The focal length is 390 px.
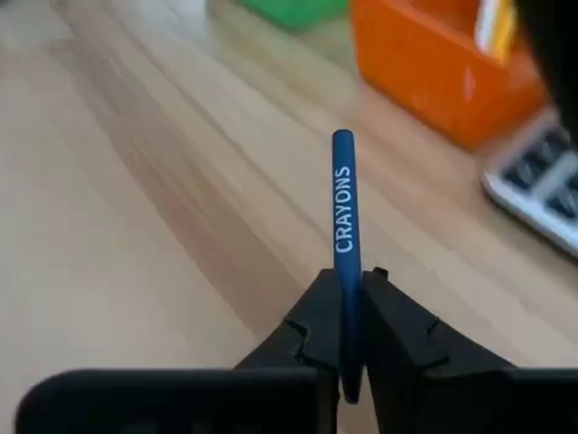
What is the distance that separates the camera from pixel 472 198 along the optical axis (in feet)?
0.594

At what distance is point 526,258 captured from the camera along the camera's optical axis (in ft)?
0.523

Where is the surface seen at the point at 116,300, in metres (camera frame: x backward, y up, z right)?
(-0.154, -0.032, -0.066)

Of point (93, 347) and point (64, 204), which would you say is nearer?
point (93, 347)

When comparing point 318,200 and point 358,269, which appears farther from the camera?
point 318,200

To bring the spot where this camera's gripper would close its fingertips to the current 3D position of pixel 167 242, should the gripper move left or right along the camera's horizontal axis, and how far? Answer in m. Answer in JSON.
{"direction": "left", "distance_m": 0.069}

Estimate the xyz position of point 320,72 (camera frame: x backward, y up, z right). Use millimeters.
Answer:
(-250, 92, 21)

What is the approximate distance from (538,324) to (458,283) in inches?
1.27

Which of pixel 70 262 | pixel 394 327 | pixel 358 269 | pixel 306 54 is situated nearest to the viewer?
pixel 394 327

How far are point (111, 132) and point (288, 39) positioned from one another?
0.139m

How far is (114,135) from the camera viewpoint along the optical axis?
0.216m

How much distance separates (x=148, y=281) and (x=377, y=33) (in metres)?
0.167

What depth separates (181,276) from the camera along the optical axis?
0.524ft

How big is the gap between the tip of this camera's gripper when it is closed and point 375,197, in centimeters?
8.4

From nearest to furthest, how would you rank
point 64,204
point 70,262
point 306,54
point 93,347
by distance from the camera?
point 93,347, point 70,262, point 64,204, point 306,54

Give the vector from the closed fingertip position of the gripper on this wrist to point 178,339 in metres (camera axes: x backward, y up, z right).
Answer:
(-0.035, -0.025, -0.058)

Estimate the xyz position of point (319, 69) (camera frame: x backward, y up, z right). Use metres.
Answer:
(-0.253, 0.096, 0.020)

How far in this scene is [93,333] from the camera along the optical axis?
5.75 inches

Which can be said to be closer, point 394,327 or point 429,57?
point 394,327

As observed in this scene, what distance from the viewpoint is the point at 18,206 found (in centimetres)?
18.5

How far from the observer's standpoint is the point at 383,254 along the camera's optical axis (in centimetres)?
16.3

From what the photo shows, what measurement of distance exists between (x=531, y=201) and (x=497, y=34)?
110mm

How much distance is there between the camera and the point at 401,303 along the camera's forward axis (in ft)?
0.270

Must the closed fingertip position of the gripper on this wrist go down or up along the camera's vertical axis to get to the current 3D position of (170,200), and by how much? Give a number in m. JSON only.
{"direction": "up", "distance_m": 0.027}

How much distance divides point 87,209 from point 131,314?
0.202 ft

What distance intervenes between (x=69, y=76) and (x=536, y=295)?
0.930ft

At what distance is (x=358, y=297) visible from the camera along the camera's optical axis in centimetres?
9.7
